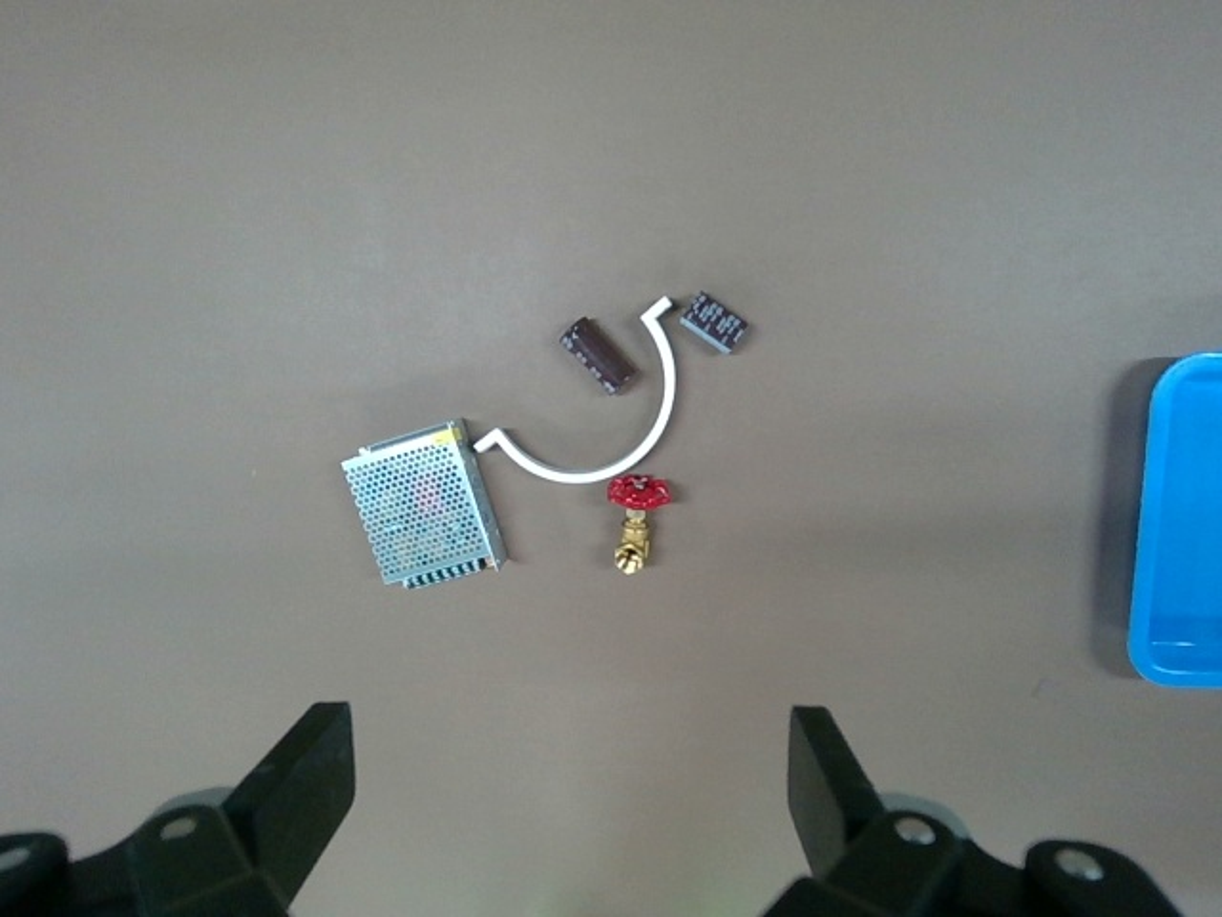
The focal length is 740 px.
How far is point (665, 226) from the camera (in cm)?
58.9
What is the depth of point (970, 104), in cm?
55.5
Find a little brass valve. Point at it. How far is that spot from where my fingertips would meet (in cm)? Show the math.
Where the fingertips would meet: at (570, 746), depth: about 16.4 cm
Little brass valve: at (634, 491), depth: about 59.1 cm
Forward = object depth - fingertip depth = 59.1 - 16.4 = 42.7 cm
Right of the fingertips: about 2.4 cm
Down from the fingertips: about -4.2 cm
Distance = sqrt(forward^2 + right^2 + down^2) = sqrt(42.7^2 + 2.4^2 + (-4.2)^2) = 43.0 cm
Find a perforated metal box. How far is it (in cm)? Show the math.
Location: (417, 486)
Edge pixels: (401, 437), (446, 579)
Size in pixels = sqrt((446 - 401)^2 + (579 - 437)^2) = 149 px
Real size: about 12.4 cm
Distance from the camera = focal length * real size / size in pixels = 740 * 12.4 / 149 = 61.6 cm
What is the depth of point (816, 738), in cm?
13.3
